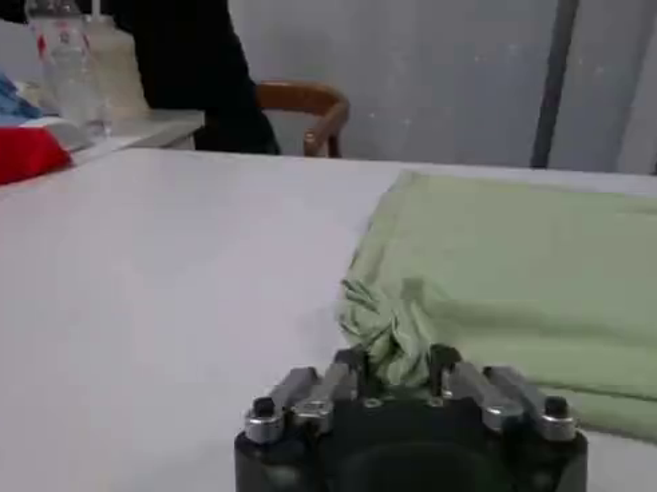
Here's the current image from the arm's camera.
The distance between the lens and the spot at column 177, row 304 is eleven inches.
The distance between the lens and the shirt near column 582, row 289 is ten inches.
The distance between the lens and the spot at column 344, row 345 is nine inches.
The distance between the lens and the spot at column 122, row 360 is nine inches.
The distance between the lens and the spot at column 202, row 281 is twelve inches.
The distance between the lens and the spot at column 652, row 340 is nine inches.
